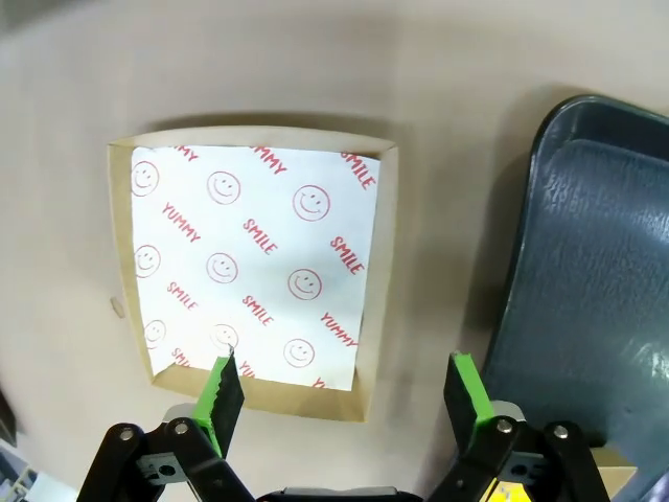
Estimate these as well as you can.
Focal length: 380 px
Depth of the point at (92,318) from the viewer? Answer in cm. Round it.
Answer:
23 centimeters
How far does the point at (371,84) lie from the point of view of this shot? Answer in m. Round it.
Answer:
0.15 meters
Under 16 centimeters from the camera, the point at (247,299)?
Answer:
No
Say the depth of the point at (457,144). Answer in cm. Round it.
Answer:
16 centimeters
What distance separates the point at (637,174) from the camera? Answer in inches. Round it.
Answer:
6 inches
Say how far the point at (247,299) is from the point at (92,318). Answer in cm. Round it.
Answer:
13 centimeters
